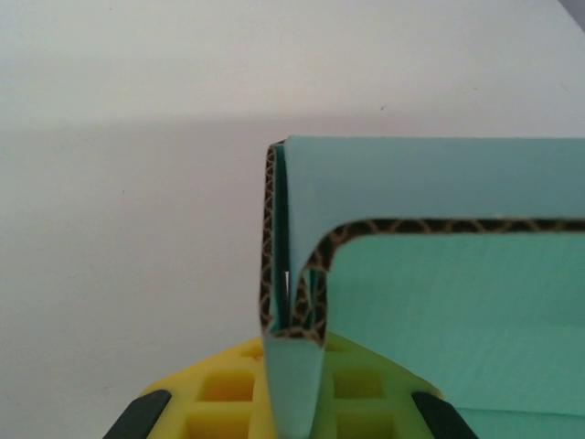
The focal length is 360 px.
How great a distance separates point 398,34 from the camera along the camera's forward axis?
34.6 centimetres

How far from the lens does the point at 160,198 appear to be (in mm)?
190

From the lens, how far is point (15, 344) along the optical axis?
5.61 inches

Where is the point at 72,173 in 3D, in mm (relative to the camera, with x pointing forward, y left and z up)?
(180, 110, 23)

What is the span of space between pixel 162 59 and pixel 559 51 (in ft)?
1.67

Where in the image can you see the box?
[457,303]

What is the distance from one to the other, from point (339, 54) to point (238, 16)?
87mm

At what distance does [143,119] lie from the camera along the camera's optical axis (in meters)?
0.21

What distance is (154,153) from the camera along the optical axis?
0.20m

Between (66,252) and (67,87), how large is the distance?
99 mm

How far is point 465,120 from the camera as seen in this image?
321 mm

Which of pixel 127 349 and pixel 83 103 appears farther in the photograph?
pixel 83 103

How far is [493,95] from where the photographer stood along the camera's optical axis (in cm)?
35.8

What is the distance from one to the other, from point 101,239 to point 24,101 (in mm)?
88

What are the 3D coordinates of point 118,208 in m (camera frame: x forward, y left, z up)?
(0.180, 0.086, 0.006)

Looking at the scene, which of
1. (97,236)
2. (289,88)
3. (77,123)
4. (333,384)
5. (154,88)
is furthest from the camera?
(289,88)

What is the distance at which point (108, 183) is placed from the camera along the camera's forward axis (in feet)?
0.60

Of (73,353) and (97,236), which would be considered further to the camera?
(97,236)
